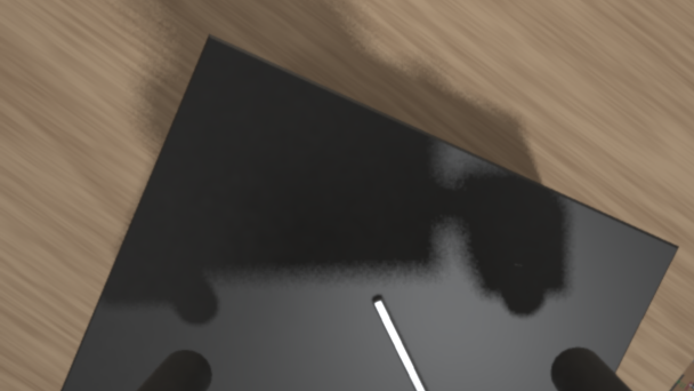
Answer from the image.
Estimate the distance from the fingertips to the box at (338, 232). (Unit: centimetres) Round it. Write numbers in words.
four centimetres
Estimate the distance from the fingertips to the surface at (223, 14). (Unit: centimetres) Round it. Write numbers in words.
seventeen centimetres
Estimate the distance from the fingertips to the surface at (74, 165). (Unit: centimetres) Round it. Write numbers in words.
eighteen centimetres
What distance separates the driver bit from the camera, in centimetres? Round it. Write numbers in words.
thirteen centimetres
